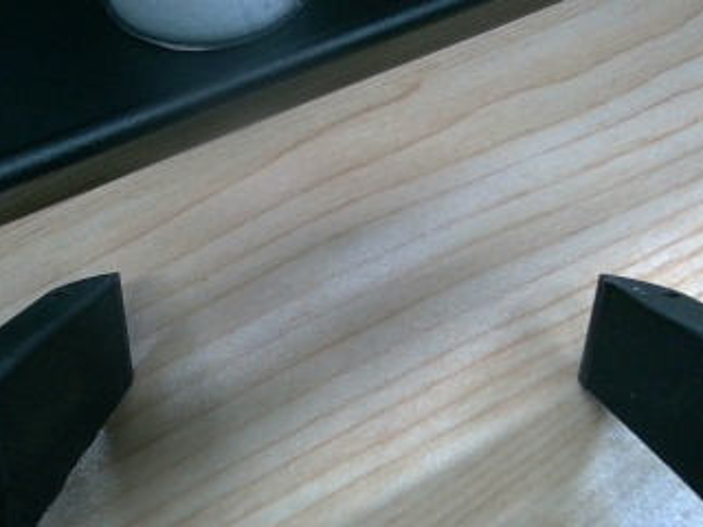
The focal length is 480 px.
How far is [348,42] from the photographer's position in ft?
0.31

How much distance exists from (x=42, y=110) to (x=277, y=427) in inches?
2.95

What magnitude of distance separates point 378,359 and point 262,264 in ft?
0.09

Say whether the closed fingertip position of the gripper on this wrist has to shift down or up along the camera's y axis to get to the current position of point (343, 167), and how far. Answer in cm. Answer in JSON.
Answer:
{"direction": "up", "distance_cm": 2.7}

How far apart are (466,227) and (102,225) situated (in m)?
0.07

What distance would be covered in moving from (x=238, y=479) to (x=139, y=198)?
56mm

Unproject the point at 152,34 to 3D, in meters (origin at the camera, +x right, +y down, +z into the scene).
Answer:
(-0.042, -0.048, 0.096)

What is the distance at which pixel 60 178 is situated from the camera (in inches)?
3.59

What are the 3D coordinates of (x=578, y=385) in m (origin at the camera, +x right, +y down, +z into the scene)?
(0.038, 0.021, 0.084)

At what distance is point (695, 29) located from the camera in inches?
4.91

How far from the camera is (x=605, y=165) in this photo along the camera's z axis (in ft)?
0.34

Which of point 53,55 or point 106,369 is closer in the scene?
point 106,369

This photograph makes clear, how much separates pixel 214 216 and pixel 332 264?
2.5cm

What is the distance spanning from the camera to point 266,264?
8.8cm

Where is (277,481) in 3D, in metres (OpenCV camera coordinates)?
(-0.012, 0.034, 0.074)

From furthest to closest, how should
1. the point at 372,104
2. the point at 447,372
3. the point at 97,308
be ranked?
the point at 372,104 → the point at 447,372 → the point at 97,308

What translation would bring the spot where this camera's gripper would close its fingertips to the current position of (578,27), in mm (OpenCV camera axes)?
(57, -65, 8)

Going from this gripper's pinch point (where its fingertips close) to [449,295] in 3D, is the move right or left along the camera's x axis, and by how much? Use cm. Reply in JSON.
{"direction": "right", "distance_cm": 1.9}

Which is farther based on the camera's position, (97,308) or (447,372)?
(447,372)

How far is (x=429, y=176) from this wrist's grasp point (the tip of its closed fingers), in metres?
0.03

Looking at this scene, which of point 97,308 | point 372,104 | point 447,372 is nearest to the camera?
point 97,308

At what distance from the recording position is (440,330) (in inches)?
3.38

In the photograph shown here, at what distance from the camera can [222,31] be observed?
0.10m

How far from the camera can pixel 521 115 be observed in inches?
4.28

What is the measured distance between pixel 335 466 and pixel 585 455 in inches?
1.58

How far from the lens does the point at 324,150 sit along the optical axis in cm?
10.0

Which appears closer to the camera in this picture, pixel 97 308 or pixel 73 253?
pixel 97 308
